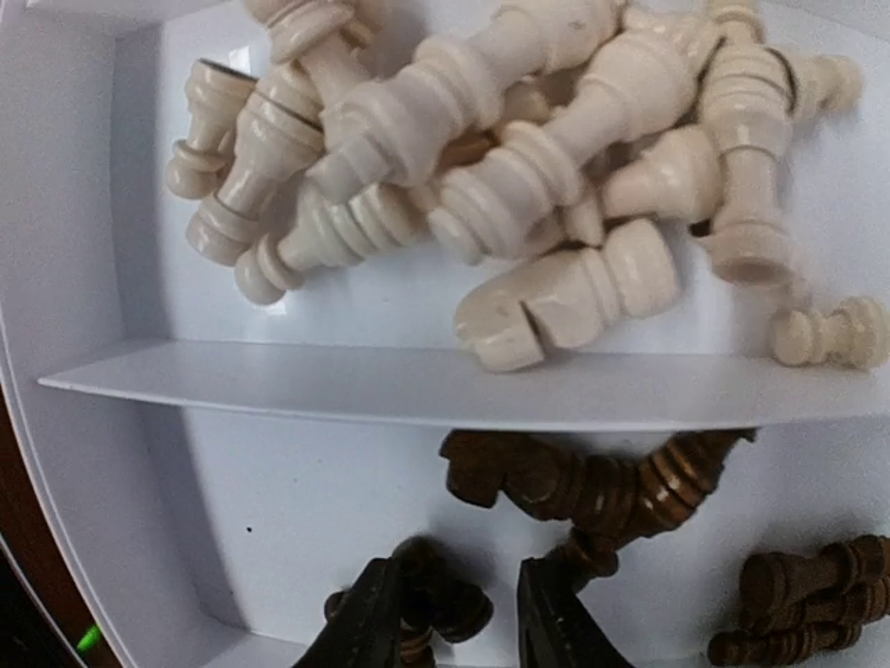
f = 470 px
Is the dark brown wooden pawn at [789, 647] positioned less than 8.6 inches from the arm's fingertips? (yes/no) Yes
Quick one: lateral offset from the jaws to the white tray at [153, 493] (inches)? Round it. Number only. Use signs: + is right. -3
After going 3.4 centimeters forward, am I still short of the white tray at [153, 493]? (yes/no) No
